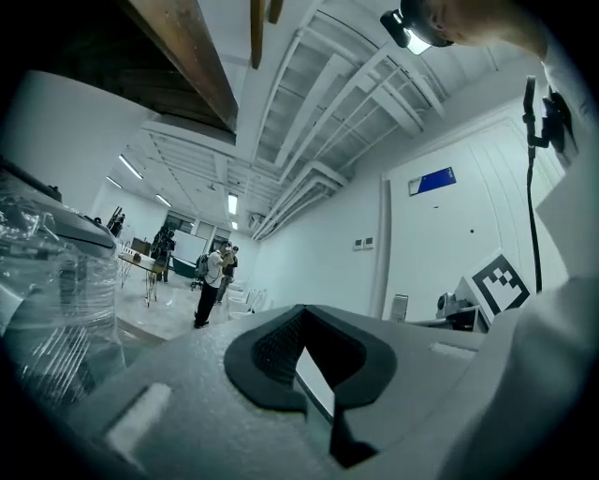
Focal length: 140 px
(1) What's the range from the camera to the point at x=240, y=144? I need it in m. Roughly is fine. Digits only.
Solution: 1.3
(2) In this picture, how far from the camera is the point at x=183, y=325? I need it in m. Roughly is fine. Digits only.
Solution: 1.7
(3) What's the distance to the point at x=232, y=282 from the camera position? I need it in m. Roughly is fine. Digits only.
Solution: 3.8
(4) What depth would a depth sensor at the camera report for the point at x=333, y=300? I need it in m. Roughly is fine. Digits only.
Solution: 1.1
